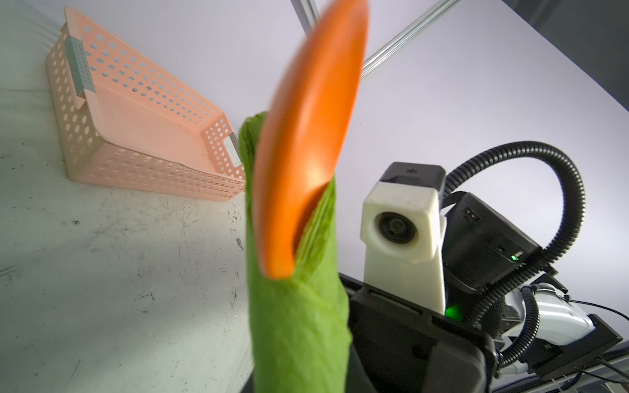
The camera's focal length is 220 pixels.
At what distance from the camera does the spot at [366, 119] appear? -> Approx. 82.0 cm
Work out how far the spot at [241, 47] is from the camera's viewpoint. -> Approx. 55.4 cm
For this image, determine the depth of the spot at [567, 348]. -> Approx. 28.8 cm
Depth estimate for the spot at [184, 14], please. -> Approx. 44.5 cm
Which is nearer to us in this shot, the spot at [106, 289] or the spot at [333, 174]? -> The spot at [333, 174]
How far back from the lens is the spot at [108, 314]? -> Approx. 22.2 cm
How far from the spot at [184, 14] is the spot at [106, 289]? -> Approx. 48.4 cm
